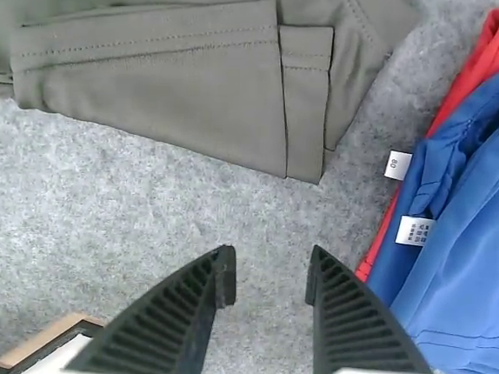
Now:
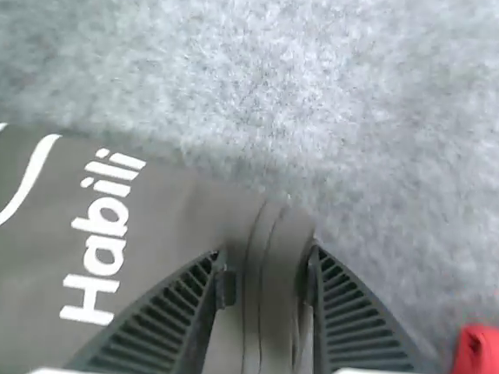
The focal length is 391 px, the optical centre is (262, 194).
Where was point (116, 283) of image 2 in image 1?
out of view
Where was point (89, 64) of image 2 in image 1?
out of view
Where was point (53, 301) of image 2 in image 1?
out of view
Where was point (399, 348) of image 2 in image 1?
on the gripper
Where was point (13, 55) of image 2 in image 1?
out of view
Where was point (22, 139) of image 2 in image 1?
out of view
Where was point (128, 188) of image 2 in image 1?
out of view
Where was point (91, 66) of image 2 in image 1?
out of view
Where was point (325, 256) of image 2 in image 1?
on the gripper
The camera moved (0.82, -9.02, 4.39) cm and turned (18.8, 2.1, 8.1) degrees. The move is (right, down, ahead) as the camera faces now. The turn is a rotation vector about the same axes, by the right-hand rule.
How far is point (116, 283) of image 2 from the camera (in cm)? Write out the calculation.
In image 1: out of view, so can't triangulate
Estimated depth ≈ 14.2 cm
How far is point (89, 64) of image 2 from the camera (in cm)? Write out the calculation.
In image 1: out of view, so can't triangulate
Estimated depth ≈ 16.7 cm
